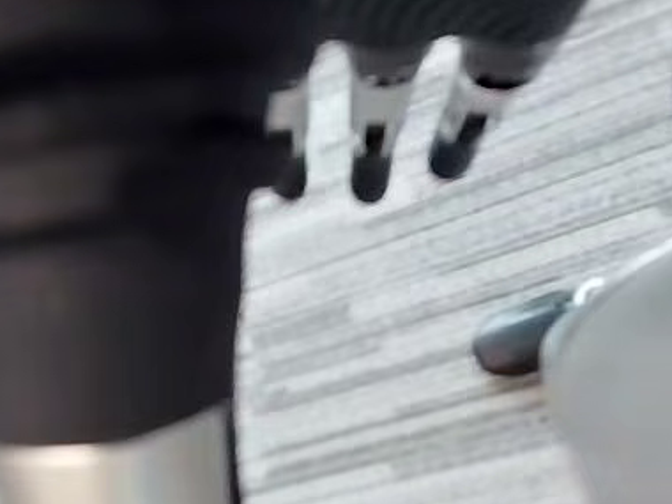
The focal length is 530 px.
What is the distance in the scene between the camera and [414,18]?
0.09 m

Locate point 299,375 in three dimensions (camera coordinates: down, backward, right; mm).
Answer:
(135, -571, -39)

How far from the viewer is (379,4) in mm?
88

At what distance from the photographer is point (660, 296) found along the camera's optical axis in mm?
128

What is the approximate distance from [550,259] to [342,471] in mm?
297

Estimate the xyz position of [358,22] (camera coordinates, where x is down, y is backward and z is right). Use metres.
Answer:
(-0.036, -0.091, 0.003)

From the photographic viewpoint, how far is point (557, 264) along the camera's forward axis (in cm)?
54.1

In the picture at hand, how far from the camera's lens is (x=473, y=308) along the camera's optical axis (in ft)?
1.80

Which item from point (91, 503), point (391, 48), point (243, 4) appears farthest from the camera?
point (391, 48)

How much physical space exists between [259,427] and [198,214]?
55.0cm

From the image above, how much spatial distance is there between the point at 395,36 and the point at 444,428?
49.4 cm

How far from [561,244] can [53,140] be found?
1.819ft

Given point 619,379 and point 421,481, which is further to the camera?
point 421,481

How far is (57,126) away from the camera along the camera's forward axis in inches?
1.64

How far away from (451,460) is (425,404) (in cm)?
6.1

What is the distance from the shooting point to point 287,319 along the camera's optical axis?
0.59 meters

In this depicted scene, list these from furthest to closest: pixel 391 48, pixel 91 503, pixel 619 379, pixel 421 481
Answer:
pixel 421 481 → pixel 619 379 → pixel 391 48 → pixel 91 503

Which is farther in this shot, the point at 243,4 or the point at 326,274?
the point at 326,274

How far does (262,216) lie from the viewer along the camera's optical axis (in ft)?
2.06

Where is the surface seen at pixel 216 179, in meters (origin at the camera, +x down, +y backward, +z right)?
(-0.008, -0.064, -0.014)

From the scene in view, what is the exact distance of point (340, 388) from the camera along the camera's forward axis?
1.837ft

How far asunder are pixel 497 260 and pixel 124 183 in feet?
1.76

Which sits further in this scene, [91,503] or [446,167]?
[446,167]
